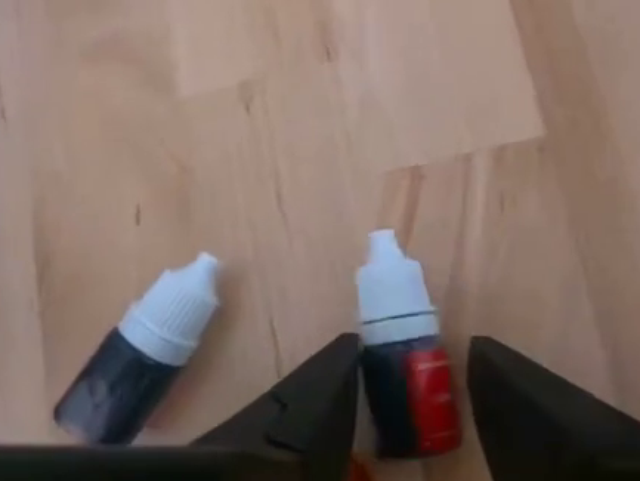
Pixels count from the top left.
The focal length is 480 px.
A ruler laid along the small bottle seen at (118, 389) would read about 4.7 cm.
A gripper closing on the small bottle seen at (118, 389) needs an opening of about 1.6 cm.
The estimated depth of the small bottle seen at (118, 389) from the camera is 10.2 cm.
